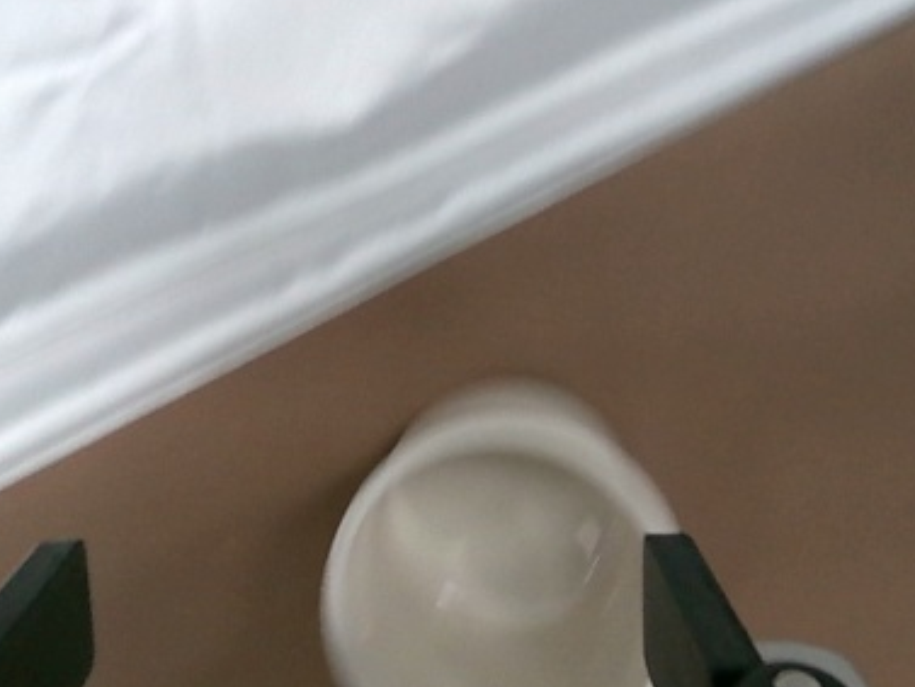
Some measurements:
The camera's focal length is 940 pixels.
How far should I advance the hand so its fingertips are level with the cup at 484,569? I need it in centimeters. 15.2 centimeters
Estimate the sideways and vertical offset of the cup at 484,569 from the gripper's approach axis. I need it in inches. right: 1.2 inches, then down: 3.3 inches
